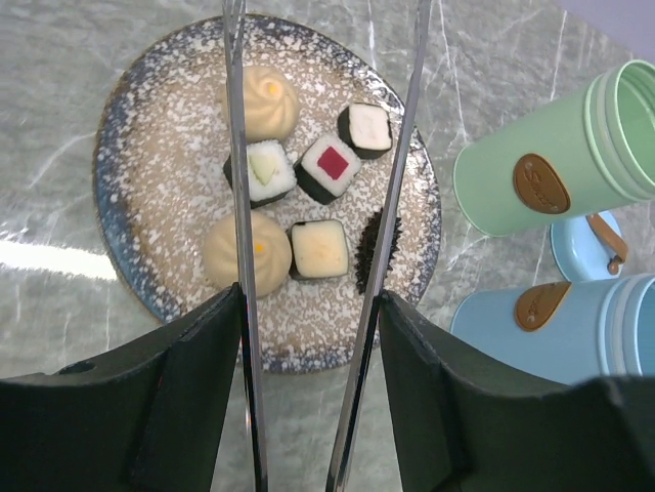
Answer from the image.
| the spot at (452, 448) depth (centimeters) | 6 |
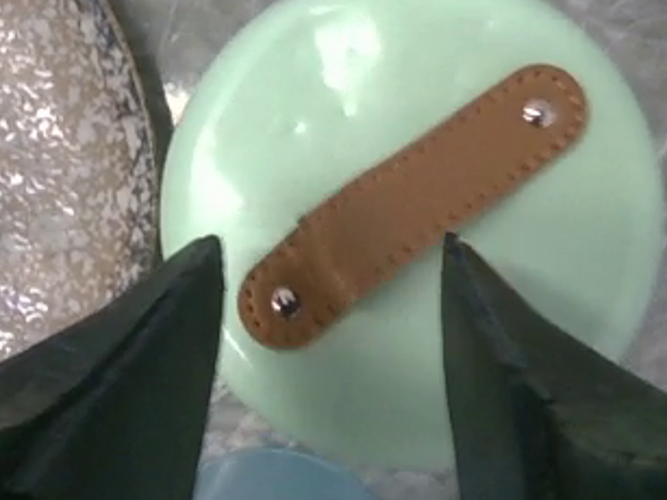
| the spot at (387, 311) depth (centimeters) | 17 |
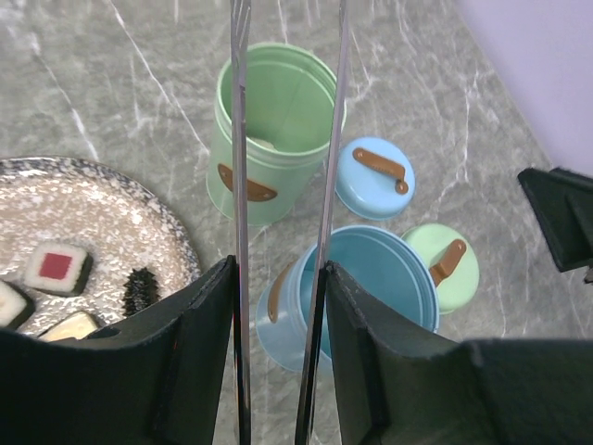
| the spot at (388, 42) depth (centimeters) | 57 |
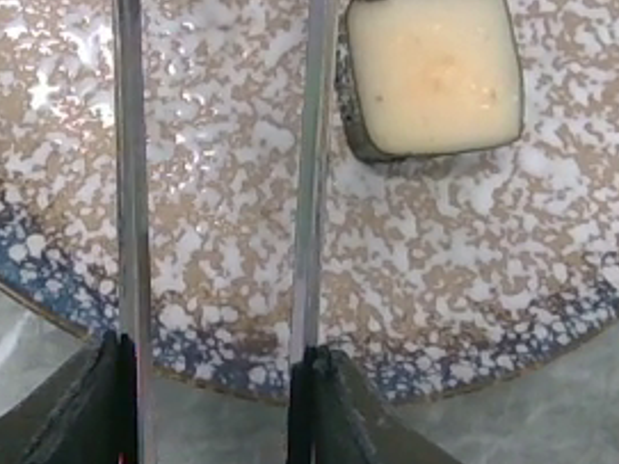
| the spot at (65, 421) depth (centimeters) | 10 |
